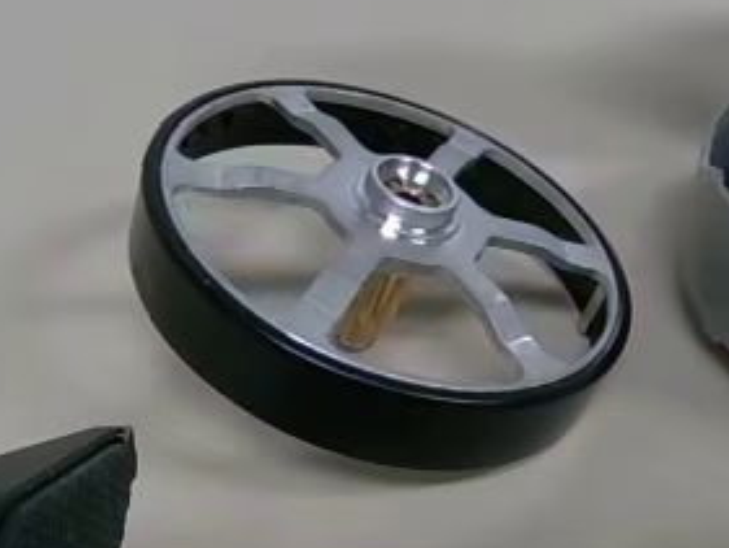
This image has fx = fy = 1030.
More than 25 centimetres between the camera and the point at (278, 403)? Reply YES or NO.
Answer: NO
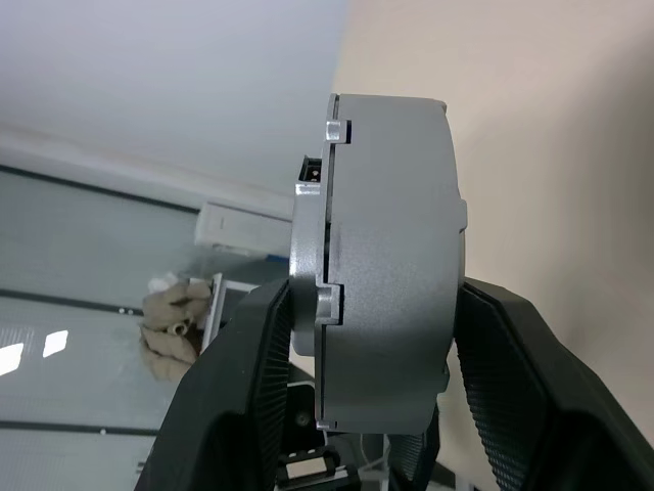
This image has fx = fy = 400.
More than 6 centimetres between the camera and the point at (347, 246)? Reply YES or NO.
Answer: YES
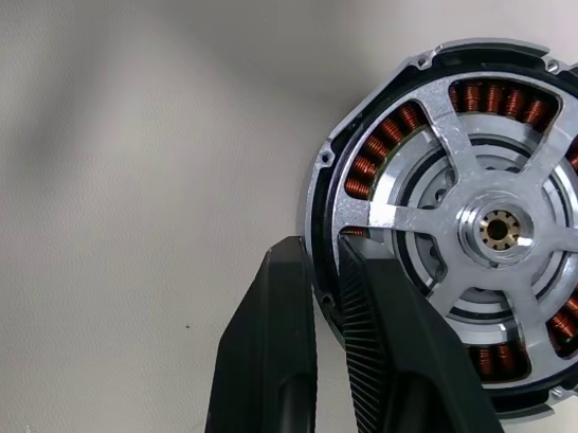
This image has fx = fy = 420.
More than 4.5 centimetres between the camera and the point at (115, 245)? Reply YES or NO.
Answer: YES
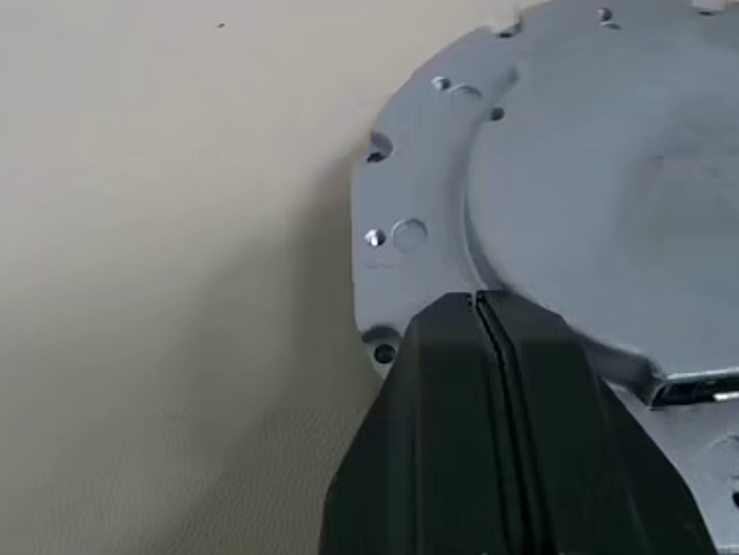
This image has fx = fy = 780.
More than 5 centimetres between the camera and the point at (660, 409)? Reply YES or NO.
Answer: YES
